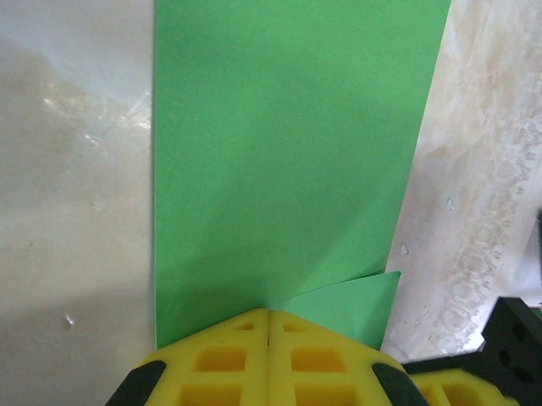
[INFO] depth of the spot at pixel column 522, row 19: 18.2 cm
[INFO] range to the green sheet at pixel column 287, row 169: 8.1 cm
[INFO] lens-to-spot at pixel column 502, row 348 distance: 13.3 cm
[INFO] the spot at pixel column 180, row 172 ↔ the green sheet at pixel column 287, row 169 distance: 2.9 cm
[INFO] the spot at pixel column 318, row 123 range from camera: 8.4 cm
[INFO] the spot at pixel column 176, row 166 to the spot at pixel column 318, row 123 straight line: 4.0 cm
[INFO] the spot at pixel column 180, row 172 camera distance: 6.2 cm
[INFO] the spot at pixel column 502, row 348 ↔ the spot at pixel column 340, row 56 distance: 13.2 cm
